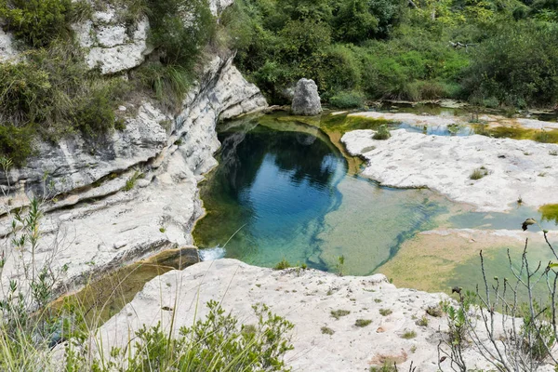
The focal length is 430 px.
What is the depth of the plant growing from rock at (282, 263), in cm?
862.5
